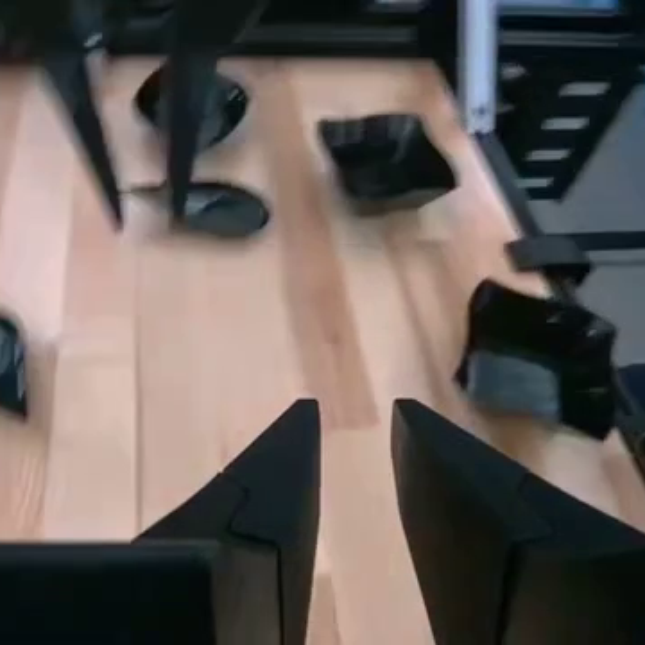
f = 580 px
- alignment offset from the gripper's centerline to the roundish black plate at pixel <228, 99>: left: 7 centimeters, up: 7 centimeters
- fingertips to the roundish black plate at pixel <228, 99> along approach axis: 38 centimeters
